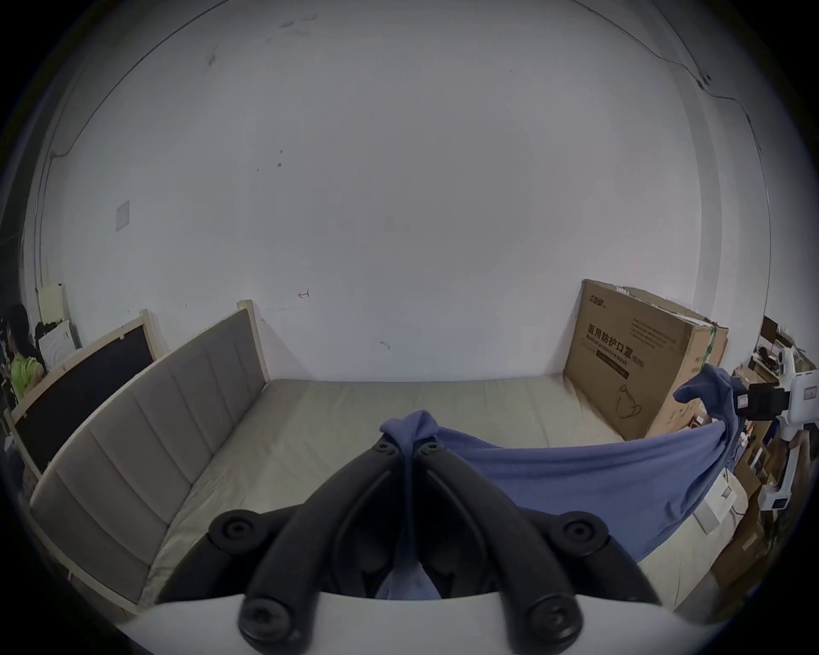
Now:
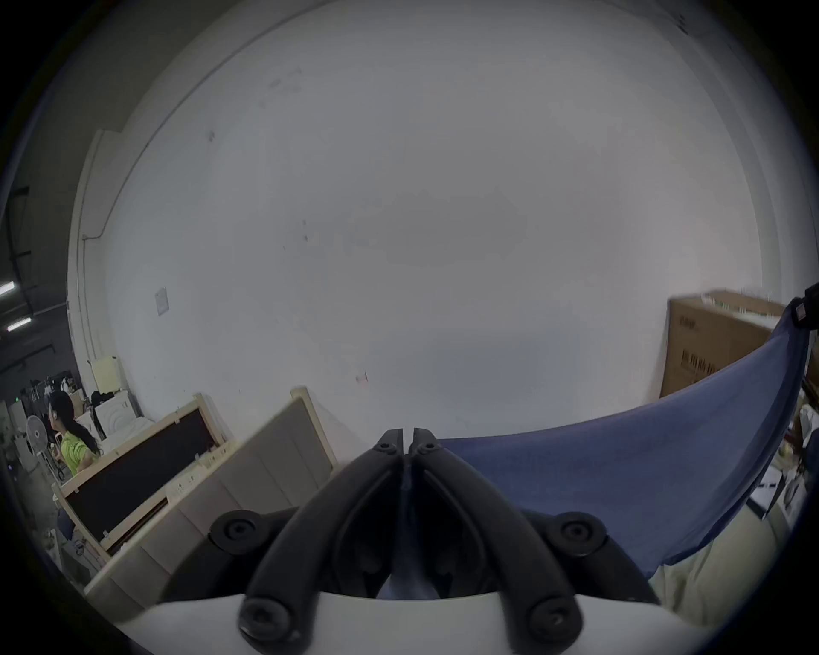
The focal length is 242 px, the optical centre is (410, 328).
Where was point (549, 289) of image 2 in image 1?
[474, 245]
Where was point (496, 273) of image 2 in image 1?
[432, 224]
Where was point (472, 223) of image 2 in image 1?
[422, 181]
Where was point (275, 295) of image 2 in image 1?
[240, 213]
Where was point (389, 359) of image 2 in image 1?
[330, 280]
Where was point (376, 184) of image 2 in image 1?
[352, 134]
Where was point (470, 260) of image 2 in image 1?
[413, 209]
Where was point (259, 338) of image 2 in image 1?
[216, 252]
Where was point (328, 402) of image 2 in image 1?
[269, 317]
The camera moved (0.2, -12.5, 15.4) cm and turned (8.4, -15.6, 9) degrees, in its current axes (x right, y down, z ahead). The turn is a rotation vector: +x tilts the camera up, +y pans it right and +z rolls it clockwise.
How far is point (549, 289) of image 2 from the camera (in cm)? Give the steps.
In image 1: (474, 245)
Lens distortion: too large to triangulate
Depth by eye ≈ 67.4 cm
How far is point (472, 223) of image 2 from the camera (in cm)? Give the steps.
In image 1: (422, 181)
Lens distortion: too large to triangulate
Depth by eye ≈ 67.3 cm
